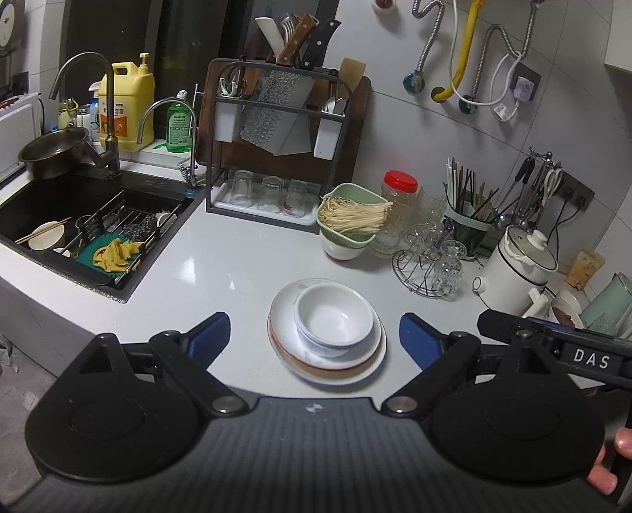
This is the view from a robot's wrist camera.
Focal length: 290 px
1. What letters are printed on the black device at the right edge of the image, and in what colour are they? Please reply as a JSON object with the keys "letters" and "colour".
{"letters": "DAS", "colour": "white"}
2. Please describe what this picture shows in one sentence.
The picture shows a kitchen counter with a black sink on the left, stacked dishes in the middle, and various utensils, glasses and containers towards the back, viewed from above a black gripper with blue pads.
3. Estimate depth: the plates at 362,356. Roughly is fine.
Estimated at 17 inches.
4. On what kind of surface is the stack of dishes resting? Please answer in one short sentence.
The dishes are resting on a glossy white kitchen counter.
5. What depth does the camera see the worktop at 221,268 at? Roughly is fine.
That's 22 inches.
